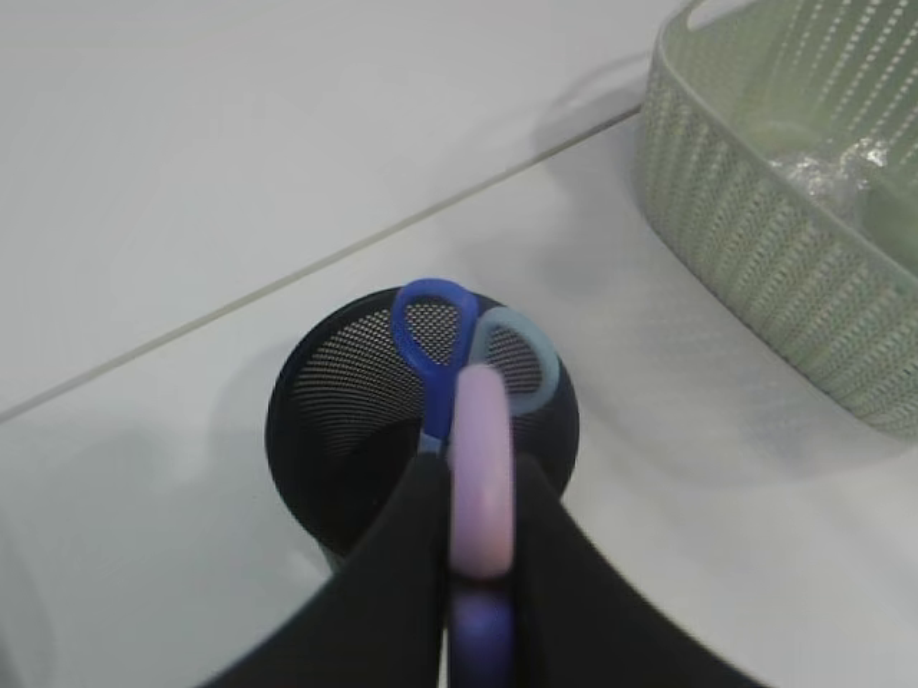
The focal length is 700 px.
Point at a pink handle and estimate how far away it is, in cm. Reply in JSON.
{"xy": [482, 440], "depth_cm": 9.5}
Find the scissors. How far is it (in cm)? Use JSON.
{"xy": [476, 333], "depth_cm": 19.6}
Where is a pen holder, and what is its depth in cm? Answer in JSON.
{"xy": [346, 404], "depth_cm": 23.8}
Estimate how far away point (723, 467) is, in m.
0.290
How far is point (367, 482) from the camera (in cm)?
27.2
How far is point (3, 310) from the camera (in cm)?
31.3
